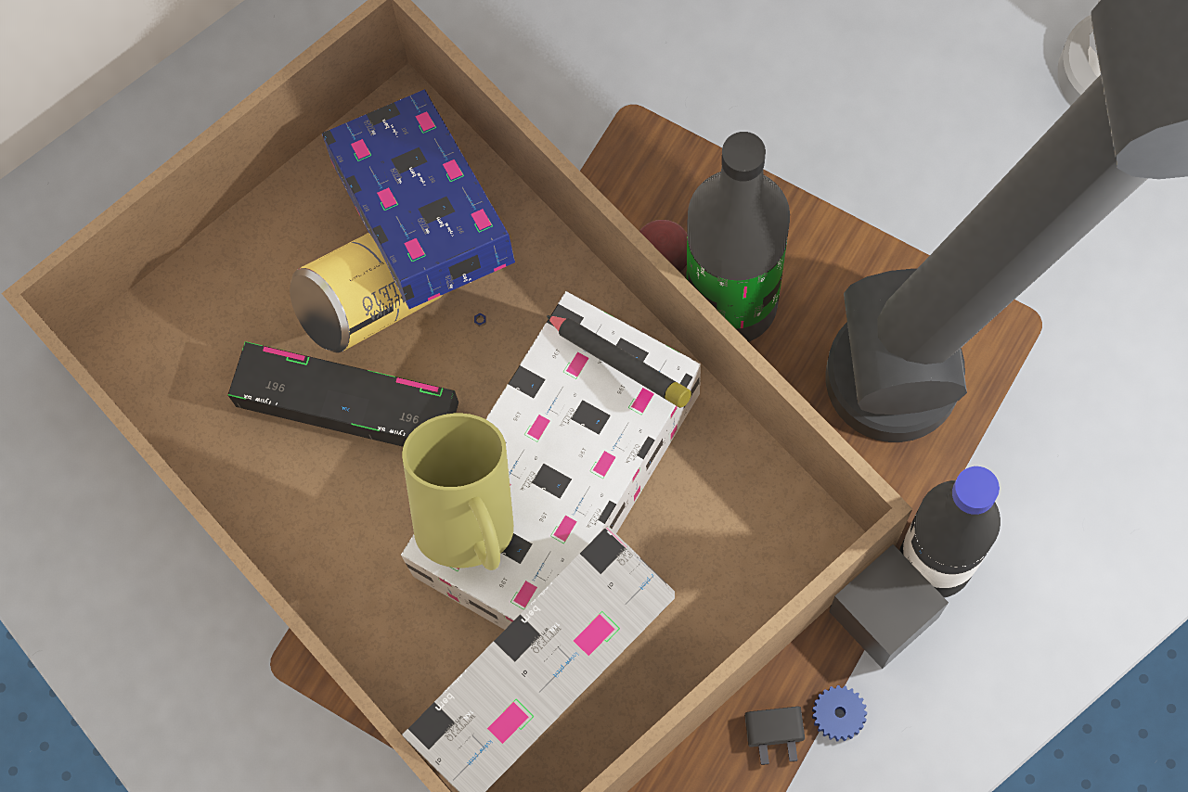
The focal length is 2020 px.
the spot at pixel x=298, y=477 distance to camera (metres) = 1.64
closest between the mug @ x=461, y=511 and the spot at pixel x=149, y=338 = mug @ x=461, y=511
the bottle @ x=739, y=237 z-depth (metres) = 1.47
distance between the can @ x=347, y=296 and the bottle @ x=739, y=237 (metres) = 0.32
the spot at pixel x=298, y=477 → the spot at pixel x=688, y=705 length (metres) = 0.39
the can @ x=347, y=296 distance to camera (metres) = 1.58
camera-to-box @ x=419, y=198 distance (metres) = 1.60
